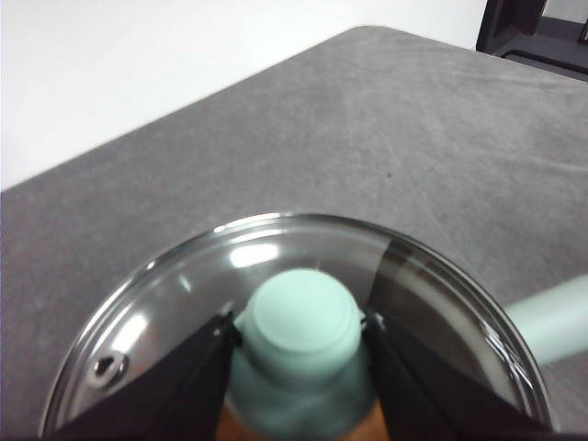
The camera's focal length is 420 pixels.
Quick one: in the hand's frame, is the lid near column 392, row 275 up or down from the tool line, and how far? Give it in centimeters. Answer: 2.0 centimeters down
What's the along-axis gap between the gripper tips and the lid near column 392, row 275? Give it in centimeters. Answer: 5.9 centimeters
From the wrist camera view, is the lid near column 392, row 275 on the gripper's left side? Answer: no
